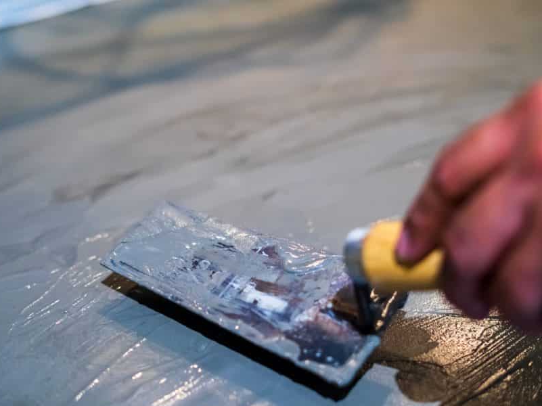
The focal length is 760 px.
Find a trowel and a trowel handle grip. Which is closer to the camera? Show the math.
Trowel: at (273, 286), depth ≈ 49.0 cm
Trowel handle grip: at (384, 262), depth ≈ 39.7 cm
Depths: 39.7 < 49.0
Answer: trowel handle grip
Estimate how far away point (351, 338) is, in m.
0.449
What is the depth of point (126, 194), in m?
0.648
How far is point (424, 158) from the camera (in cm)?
66.2
